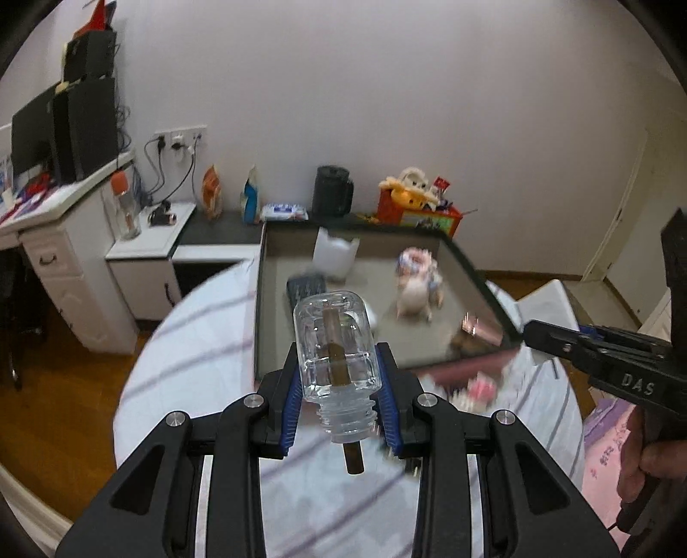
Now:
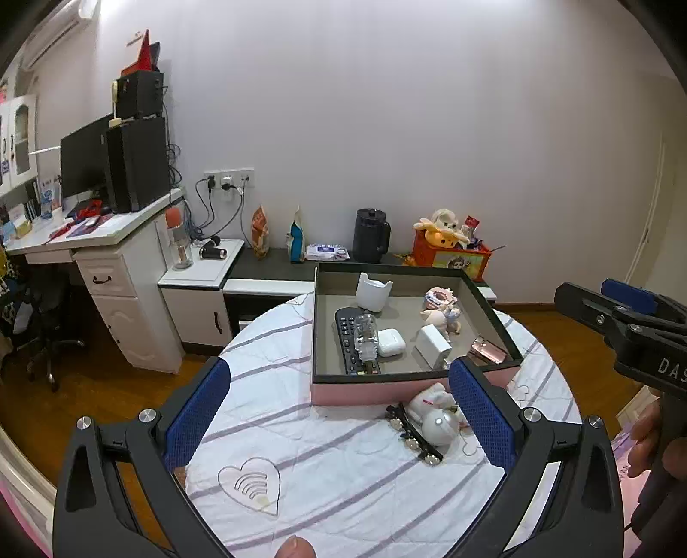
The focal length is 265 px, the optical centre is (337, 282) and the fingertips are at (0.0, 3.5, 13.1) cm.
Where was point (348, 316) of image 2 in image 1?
[303, 285]
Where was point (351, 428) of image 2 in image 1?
[313, 439]
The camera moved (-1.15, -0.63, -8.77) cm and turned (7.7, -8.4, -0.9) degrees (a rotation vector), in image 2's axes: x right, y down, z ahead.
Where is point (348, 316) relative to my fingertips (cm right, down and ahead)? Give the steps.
Match in image 1: (303, 285)
Lens distortion: small
Corrected for the turn = (303, 285) rotated by (-7.7, 8.4, 0.9) degrees = (342, 321)
Parallax in x = 342 - 348 = -6 px, too small to triangulate
Depth by eye ≈ 39.2 cm
Right of the camera ≈ 1.7 cm
Down from the camera ≈ 5.2 cm
From the fingertips = (right, down, depth) - fingertips = (1.7, 5.2, 39.2) - (0.0, 3.5, 13.1) = (1.7, 1.7, 26.1) cm
Between the fingers? no
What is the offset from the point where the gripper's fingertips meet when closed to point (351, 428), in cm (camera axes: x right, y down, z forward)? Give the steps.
Match in image 1: (313, 439)
Lens distortion: noticeable, but triangulation still works here
Corrected for the turn = (313, 439) rotated by (-7.7, 8.4, 0.9) degrees = (349, 491)
Parallax in y = 491 - 428 = 63 px
Pixels from centre = 491 - 282 = 209 px
Depth = (focal length · move down - pixels from centre · move ahead) / parallax = (265 · (-0.63) - 209 · (-8.77)) / 63 = (-166.95 - (-1832.93)) / 63 = 1665.98 / 63 = 26.4 cm
Right of the camera ≈ 1.6 cm
Down from the camera ≈ 16.5 cm
From the fingertips = (right, down, depth) - fingertips = (1.6, 16.5, 26.4) - (0.0, 3.5, 13.1) = (1.6, 13.0, 13.3) cm
Between the fingers? no
